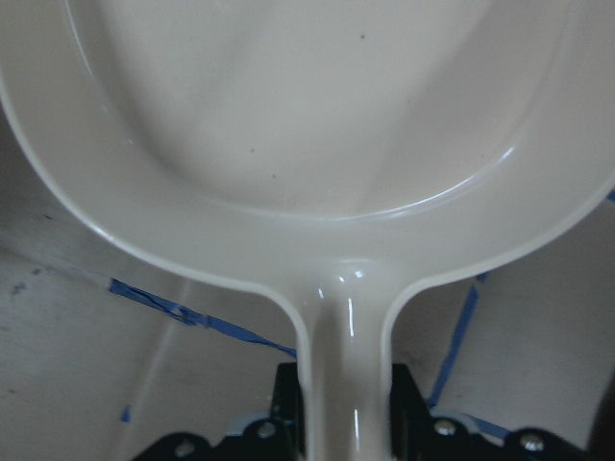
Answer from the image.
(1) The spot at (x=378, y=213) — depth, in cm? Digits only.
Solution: 19.5
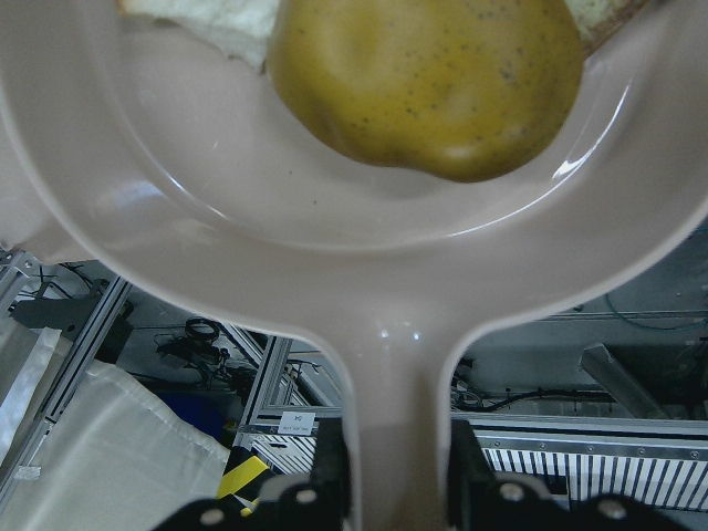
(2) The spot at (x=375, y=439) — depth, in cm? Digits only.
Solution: 13.7
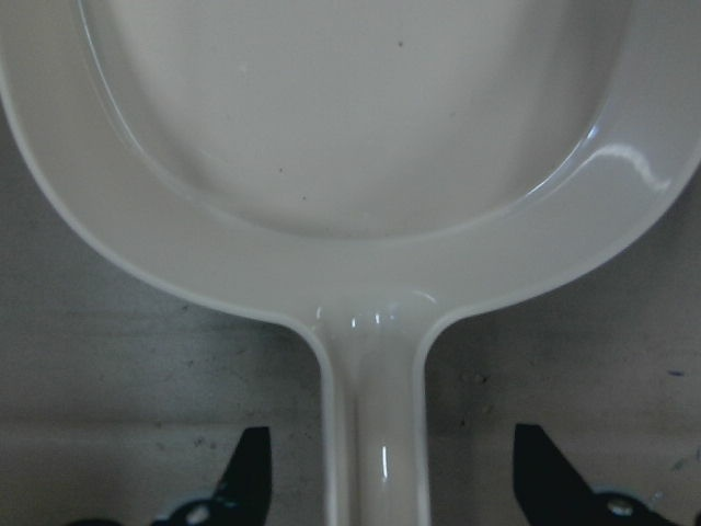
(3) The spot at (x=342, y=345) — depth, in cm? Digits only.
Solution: 15.1
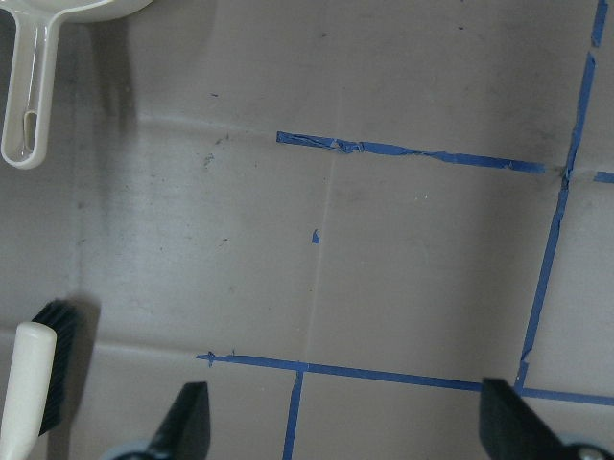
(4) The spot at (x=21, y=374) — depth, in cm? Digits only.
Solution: 43.0
